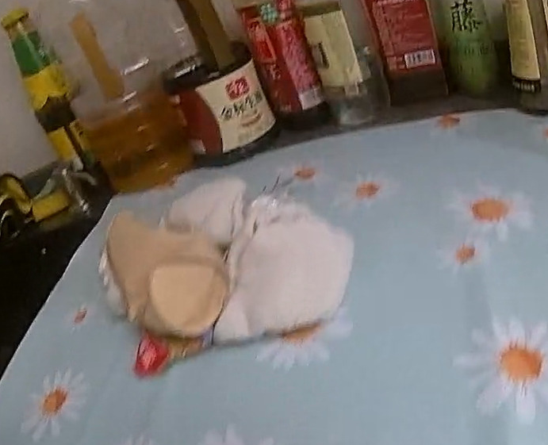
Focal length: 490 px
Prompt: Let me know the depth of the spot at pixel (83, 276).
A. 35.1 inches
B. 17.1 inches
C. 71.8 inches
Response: B. 17.1 inches

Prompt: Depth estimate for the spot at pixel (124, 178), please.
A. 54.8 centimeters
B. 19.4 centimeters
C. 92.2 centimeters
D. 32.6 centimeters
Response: A. 54.8 centimeters

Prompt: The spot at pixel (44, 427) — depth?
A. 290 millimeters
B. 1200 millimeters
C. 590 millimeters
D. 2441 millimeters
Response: A. 290 millimeters

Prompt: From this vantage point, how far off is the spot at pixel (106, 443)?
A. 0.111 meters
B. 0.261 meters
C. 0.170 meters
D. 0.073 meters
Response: B. 0.261 meters

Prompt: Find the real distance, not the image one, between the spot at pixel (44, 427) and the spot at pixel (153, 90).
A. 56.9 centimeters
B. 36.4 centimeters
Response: B. 36.4 centimeters

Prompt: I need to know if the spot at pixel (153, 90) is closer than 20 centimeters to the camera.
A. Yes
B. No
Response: B. No

